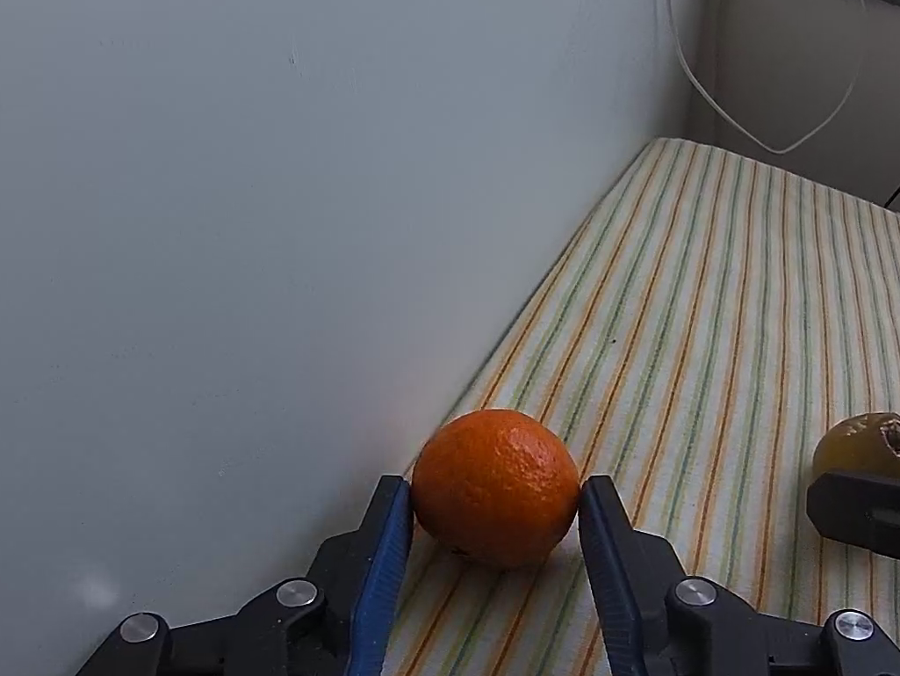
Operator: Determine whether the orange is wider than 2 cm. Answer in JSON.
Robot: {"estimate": true}
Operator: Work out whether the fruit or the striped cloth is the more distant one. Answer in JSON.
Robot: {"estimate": "striped cloth"}
